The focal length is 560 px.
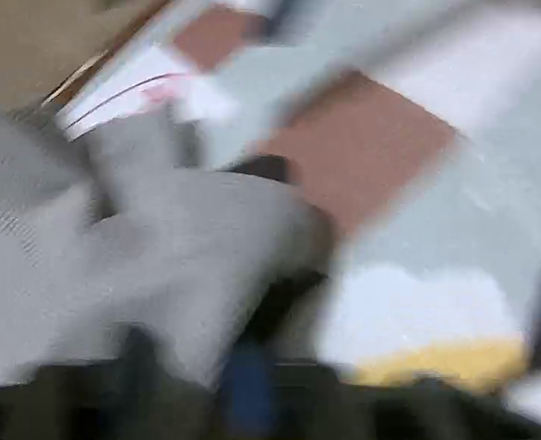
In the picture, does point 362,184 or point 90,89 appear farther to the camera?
point 90,89

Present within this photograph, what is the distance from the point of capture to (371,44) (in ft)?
0.706

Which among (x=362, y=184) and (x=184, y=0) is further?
(x=184, y=0)

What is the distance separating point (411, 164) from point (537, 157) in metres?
0.042

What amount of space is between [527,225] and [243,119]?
0.405ft

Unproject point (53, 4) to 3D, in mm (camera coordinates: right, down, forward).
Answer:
(-132, -136, 312)

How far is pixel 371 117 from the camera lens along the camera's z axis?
7.65 inches

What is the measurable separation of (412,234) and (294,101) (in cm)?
8.2

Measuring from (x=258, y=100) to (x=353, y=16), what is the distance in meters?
0.057

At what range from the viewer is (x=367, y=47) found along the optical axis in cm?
21.6

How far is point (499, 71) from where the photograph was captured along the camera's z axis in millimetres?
178

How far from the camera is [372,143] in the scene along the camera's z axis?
0.615 ft

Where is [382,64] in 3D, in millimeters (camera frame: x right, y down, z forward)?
(44, -59, 206)

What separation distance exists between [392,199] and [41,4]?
259 millimetres

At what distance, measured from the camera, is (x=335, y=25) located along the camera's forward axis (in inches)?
9.13

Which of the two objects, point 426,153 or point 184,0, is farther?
point 184,0

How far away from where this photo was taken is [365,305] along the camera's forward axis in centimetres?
15.7

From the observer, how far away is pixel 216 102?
0.240 m

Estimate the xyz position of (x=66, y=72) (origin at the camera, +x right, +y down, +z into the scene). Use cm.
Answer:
(-13.3, -9.9, 34.2)

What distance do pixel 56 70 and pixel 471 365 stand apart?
312 millimetres

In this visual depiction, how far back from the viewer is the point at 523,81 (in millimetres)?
171
